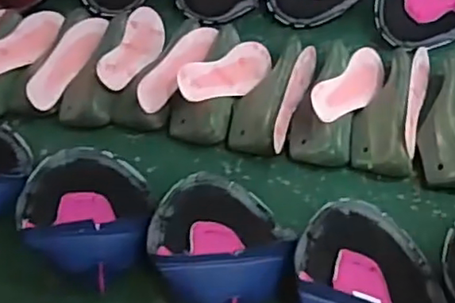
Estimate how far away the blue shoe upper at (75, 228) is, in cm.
73.6
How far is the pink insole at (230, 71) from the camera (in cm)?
85.8
